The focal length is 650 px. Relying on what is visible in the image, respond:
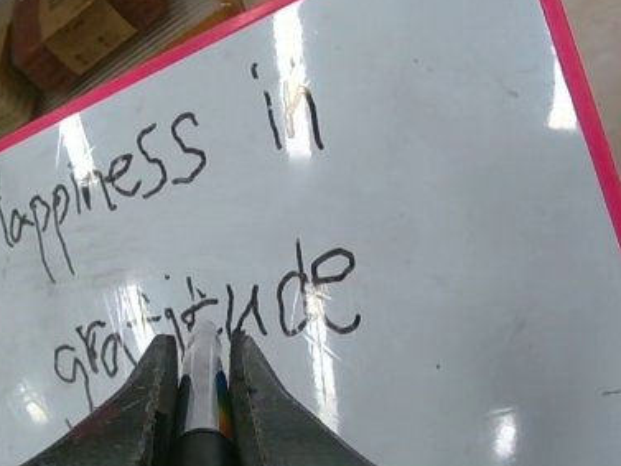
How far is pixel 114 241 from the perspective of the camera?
0.295 m

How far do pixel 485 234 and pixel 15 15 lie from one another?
0.574m

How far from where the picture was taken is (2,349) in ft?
1.072

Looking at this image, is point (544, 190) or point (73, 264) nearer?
point (544, 190)

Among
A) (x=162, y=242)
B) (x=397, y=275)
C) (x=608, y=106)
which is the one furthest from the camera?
(x=608, y=106)

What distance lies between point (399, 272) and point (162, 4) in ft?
1.479

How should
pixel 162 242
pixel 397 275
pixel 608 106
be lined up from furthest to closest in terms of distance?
pixel 608 106 > pixel 162 242 > pixel 397 275

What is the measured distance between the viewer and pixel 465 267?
248mm

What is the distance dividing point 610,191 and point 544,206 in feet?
0.068

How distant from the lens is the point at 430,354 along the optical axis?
10.05 inches

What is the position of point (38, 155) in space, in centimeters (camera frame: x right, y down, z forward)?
(-13.2, -3.8, 30.2)

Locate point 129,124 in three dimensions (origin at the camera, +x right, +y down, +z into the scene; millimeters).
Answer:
(-81, -49, 284)

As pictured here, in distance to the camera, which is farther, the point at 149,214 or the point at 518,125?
the point at 149,214

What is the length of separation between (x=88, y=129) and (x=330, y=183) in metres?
0.118

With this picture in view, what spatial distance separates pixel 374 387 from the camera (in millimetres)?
263

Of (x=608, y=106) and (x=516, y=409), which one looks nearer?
(x=516, y=409)

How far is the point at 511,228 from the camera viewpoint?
0.241 m

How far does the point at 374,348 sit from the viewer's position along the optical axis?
0.262m

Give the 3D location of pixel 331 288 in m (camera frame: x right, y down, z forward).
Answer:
(0.008, 0.023, 0.265)

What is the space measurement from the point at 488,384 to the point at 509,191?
0.237 feet

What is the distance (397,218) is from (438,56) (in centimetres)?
6.0

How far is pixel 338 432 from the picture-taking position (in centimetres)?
27.0

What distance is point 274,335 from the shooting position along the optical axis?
0.275m
